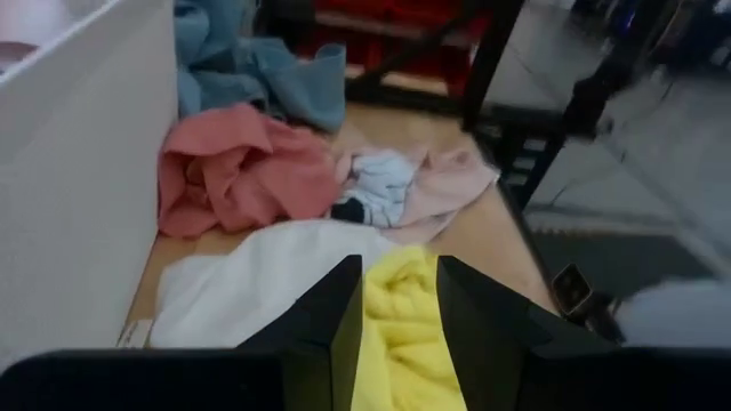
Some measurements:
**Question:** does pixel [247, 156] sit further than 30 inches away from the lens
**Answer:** No

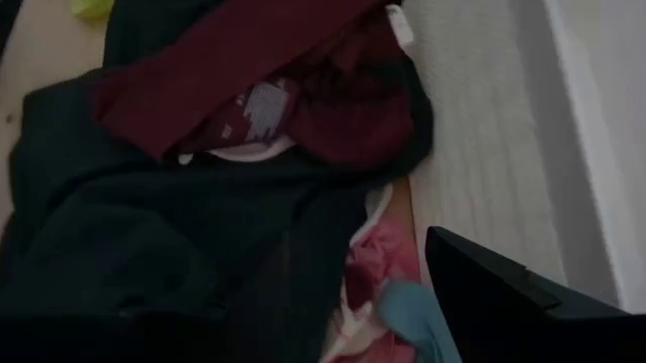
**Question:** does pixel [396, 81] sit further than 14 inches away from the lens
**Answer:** No

